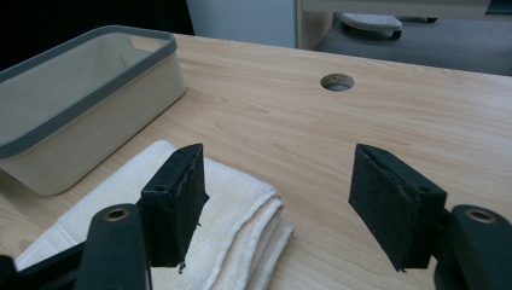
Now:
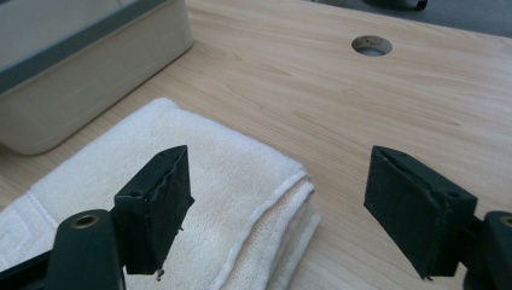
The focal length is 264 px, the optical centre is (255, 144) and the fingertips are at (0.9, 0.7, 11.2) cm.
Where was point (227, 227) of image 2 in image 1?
[215, 239]
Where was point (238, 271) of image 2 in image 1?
[225, 273]
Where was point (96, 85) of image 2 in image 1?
[105, 132]
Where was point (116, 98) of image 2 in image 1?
[122, 142]
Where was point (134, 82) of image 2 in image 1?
[137, 127]
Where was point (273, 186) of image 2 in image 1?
[249, 204]
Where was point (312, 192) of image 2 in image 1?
[281, 207]
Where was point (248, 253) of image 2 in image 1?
[232, 258]
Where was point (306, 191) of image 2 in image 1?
[275, 206]
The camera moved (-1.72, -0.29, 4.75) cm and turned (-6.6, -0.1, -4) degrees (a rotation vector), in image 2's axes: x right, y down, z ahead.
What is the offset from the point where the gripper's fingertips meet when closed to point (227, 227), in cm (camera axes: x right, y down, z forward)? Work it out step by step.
Same point in image 1: (215, 239)
Lens distortion: small
With the camera's turn undone = (215, 239) rotated by (6.6, 0.1, 4) degrees = (212, 203)
Disparity in y = 203 − 227 = -24 px
Pixels from centre = 203 − 144 = 59 px
Depth = (focal length × move down − pixels from centre × move ahead) / disparity = (264 × (-0.29) − 59 × 4.75) / (-24) = (-76.56 − 280.25) / (-24) = -356.81 / (-24) = 14.9 cm
Right of the camera = (x − centre x) × depth / focal length = (227 − 255) × 14.9 / 264 = -1.6 cm
Down from the camera = (y − centre y) × depth / focal length = (227 − 144) × 14.9 / 264 = 4.7 cm
From the fingertips = (right, down, depth) − fingertips = (-1.6, 4.7, 14.9) − (0.9, 0.7, 11.2) = (-2.5, 4.0, 3.7) cm
Would the fingertips close on that exact spot? no
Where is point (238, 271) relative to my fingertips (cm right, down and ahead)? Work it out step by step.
Same point in image 1: (225, 273)
Lens distortion: small
With the camera's turn undone = (225, 273) rotated by (6.6, 0.1, 4) degrees = (219, 235)
Disparity in y = 235 − 271 = -36 px
Pixels from centre = 235 − 144 = 91 px
Depth = (focal length × move down − pixels from centre × move ahead) / disparity = (264 × (-0.29) − 91 × 4.75) / (-36) = (-76.56 − 432.25) / (-36) = -508.81 / (-36) = 14.1 cm
Right of the camera = (x − centre x) × depth / focal length = (238 − 255) × 14.1 / 264 = -0.9 cm
Down from the camera = (y − centre y) × depth / focal length = (271 − 144) × 14.1 / 264 = 6.8 cm
From the fingertips = (right, down, depth) − fingertips = (-0.9, 6.8, 14.1) − (0.9, 0.7, 11.2) = (-1.8, 6.1, 2.9) cm
Would the fingertips close on that exact spot? no
